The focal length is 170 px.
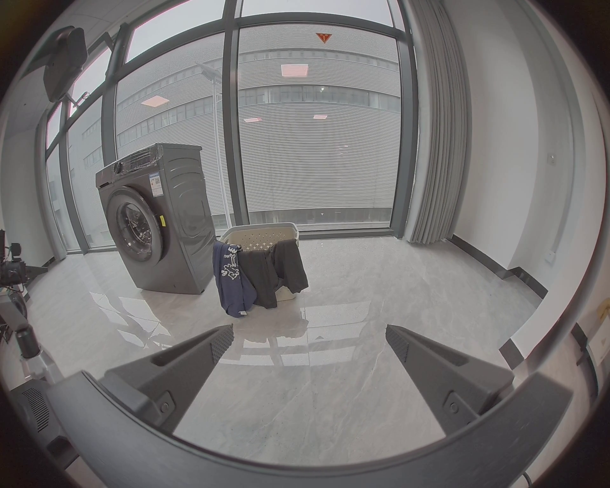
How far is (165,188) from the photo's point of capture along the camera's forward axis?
0.587m

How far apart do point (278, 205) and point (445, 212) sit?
1.567m

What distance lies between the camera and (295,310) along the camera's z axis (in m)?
0.797

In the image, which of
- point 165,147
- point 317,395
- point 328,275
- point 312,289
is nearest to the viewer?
point 317,395

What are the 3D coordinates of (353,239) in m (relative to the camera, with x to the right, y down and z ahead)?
(0.448, -0.040, 1.528)

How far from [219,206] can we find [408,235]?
5.808 feet

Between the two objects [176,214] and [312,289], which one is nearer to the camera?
[176,214]

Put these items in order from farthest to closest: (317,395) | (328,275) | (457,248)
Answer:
1. (457,248)
2. (328,275)
3. (317,395)

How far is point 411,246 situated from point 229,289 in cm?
150.2

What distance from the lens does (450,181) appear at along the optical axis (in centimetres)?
110.7

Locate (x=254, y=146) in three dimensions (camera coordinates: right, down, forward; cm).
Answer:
(-42.6, -80.9, 121.7)

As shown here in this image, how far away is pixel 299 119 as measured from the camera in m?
1.148

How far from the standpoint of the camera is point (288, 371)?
0.518 metres

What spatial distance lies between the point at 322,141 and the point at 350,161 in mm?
293

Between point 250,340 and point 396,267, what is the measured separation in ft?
3.383

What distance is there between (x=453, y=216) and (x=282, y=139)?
5.862 ft

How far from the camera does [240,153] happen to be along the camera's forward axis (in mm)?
1222

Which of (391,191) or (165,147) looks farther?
(391,191)

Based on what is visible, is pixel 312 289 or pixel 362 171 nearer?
pixel 312 289

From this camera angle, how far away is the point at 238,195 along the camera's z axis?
125.0 centimetres

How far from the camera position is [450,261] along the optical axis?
3.655 feet

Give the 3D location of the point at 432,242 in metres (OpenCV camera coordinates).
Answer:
(1.243, -0.013, 1.378)

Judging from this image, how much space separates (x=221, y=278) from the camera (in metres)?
0.668
